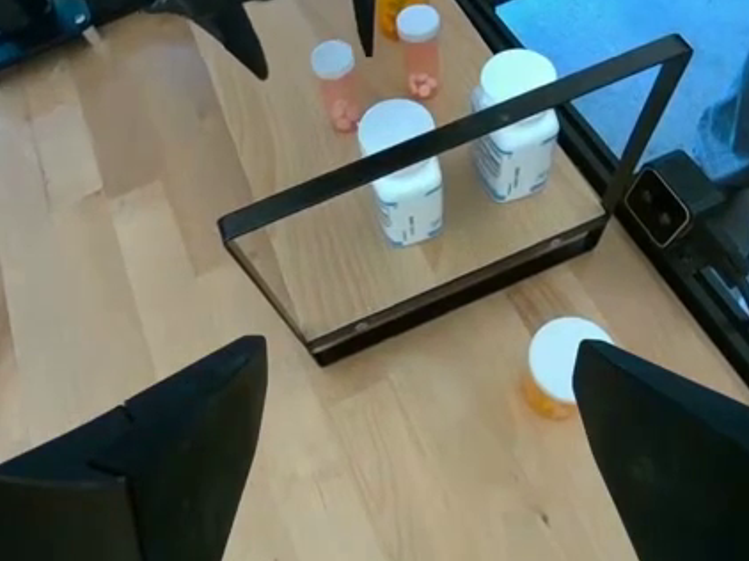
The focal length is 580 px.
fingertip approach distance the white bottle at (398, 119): 208 mm.
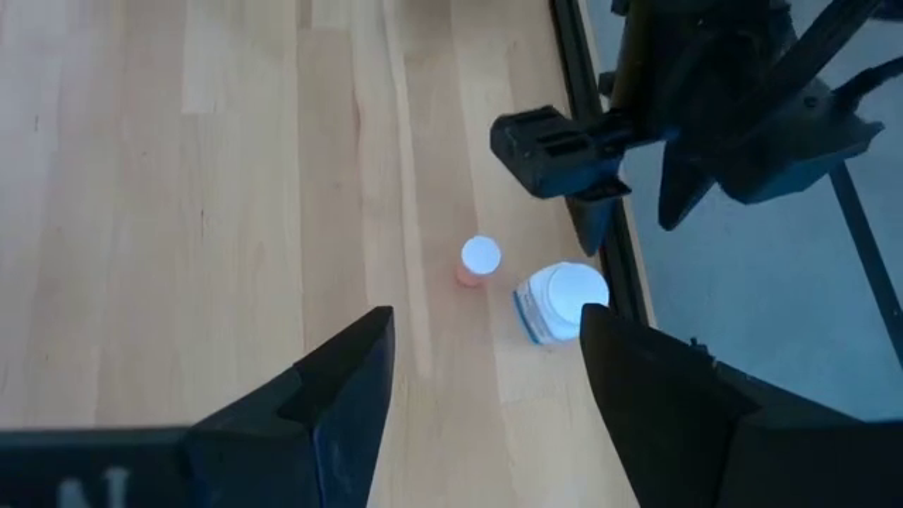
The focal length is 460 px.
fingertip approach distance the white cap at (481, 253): 194 mm.
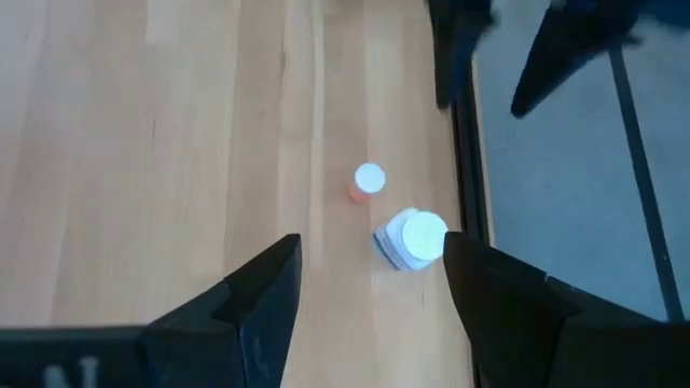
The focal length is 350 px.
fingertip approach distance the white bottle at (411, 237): 152 mm.
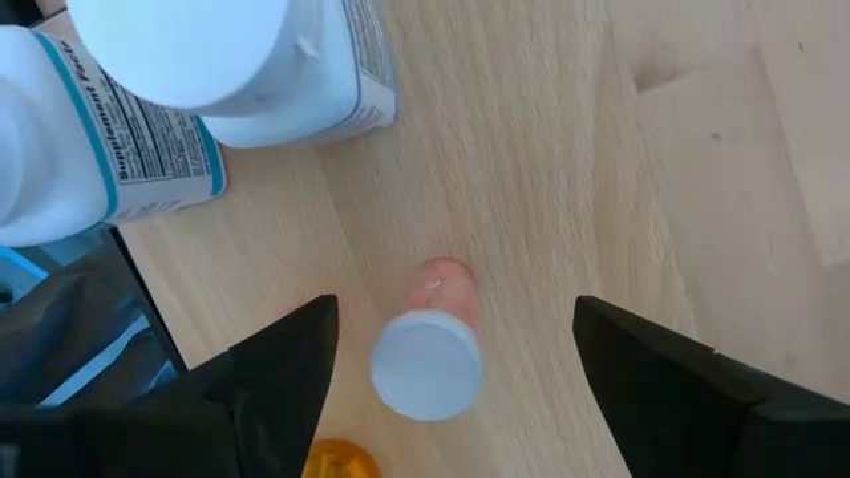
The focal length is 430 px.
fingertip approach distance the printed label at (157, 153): 31 mm.
